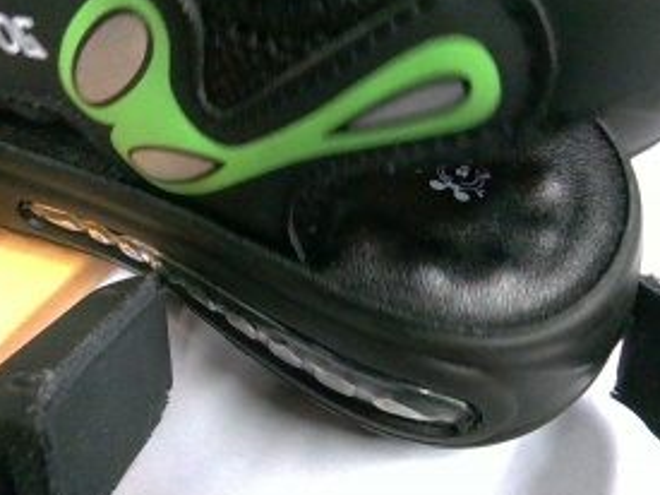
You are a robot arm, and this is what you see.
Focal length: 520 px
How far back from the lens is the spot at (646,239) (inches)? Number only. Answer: 4.8
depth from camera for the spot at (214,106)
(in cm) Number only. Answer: 7.4
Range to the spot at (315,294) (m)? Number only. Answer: 0.083
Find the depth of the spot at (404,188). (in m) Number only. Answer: 0.077
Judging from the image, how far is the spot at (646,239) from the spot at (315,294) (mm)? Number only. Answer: 89
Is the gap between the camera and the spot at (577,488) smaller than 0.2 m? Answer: Yep
